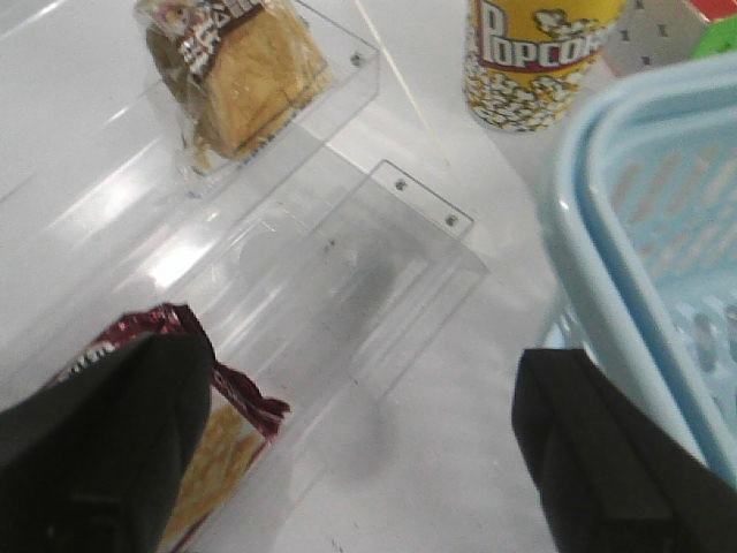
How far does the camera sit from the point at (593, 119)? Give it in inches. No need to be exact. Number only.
8
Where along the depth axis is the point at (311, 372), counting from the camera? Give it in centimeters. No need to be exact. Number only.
36
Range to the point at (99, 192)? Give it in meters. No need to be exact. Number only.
0.42
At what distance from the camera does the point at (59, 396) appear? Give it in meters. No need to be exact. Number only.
0.08
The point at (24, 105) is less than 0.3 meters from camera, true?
Nope
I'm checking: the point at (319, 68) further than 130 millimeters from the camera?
Yep
